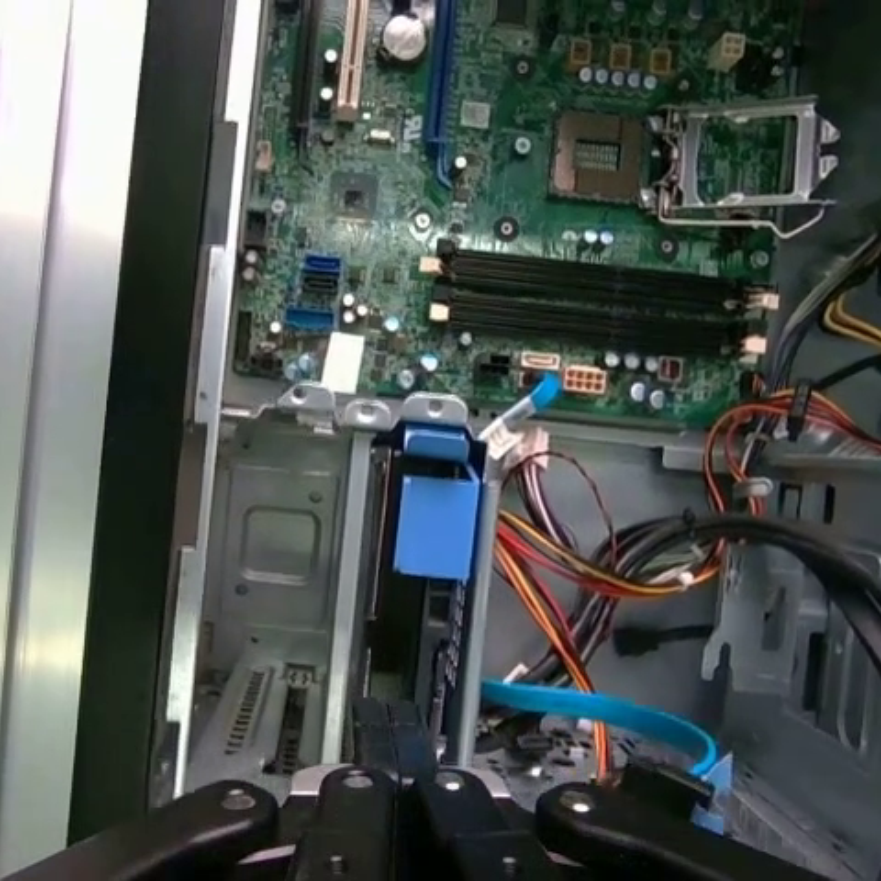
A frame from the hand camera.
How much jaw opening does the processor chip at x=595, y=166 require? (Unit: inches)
~1.6 inches.
